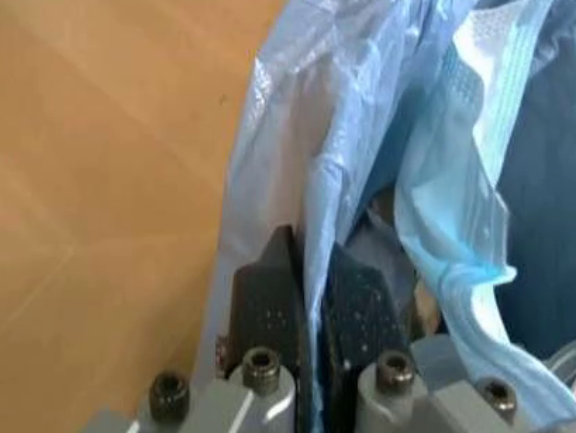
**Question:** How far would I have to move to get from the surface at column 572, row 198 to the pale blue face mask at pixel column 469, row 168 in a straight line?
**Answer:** 3 inches

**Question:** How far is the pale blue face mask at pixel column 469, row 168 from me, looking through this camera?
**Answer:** 7 inches

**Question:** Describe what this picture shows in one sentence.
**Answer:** A gripper with two dark fingers pinches the edge of a translucent bluish plastic bag that has a pale blue face mask in it, beside a tan surface.

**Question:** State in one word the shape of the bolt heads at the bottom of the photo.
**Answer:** Cylindrical

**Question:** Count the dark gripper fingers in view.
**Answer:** There are two dark gripper fingers.

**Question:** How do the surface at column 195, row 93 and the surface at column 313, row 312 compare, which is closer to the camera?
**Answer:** the surface at column 313, row 312

